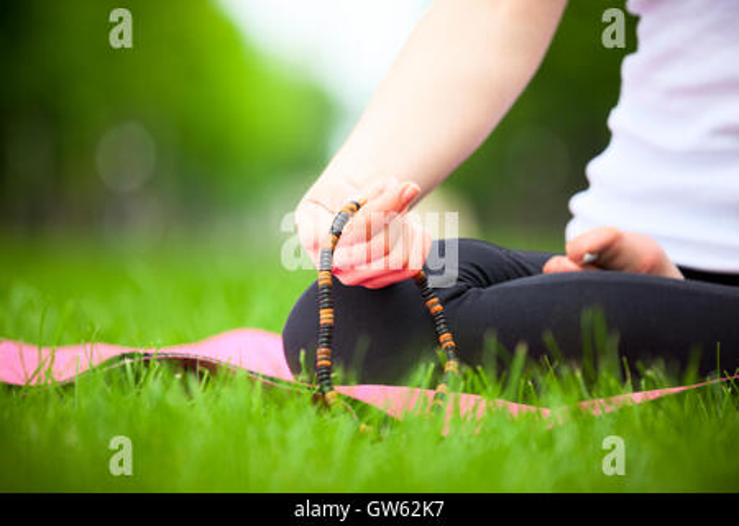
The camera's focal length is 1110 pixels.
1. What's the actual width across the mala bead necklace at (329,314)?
5.3 inches
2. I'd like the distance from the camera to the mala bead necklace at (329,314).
31.9 inches
